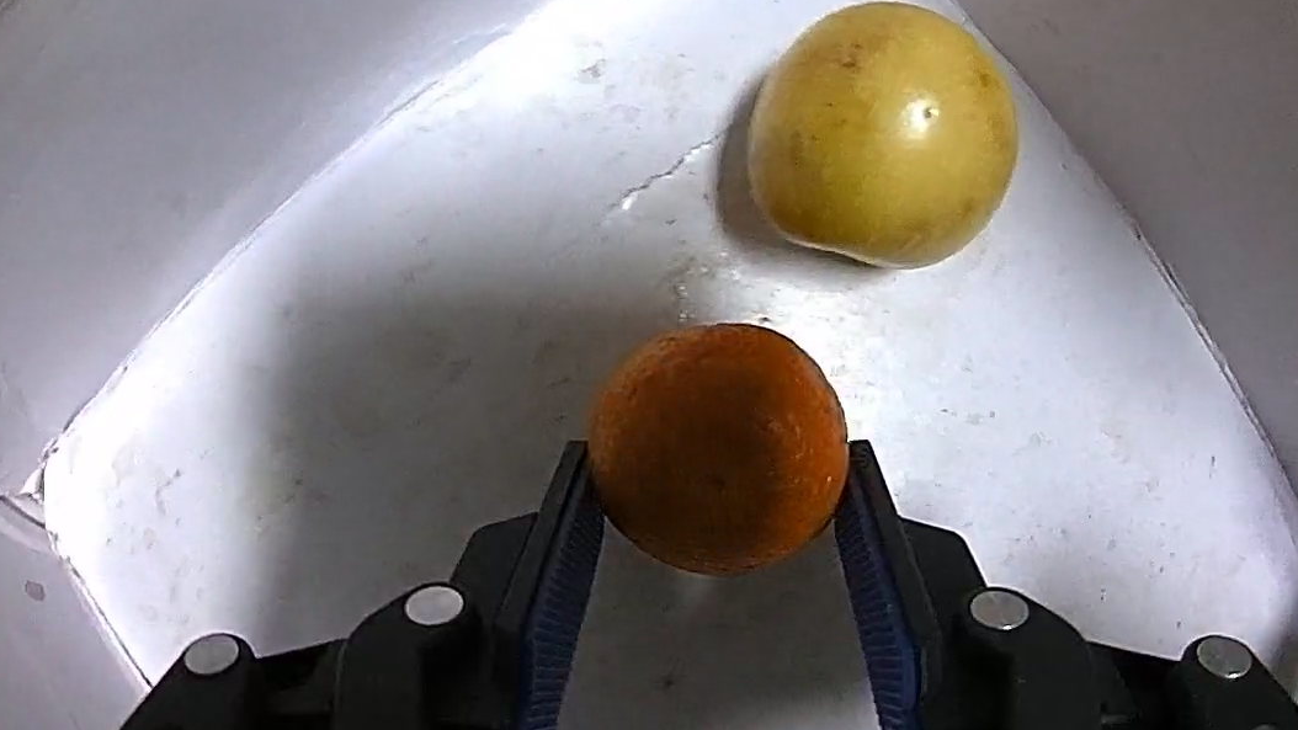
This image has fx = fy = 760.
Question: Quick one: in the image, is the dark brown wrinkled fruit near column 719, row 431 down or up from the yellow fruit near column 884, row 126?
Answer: down

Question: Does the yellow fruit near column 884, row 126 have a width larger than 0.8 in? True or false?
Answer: true

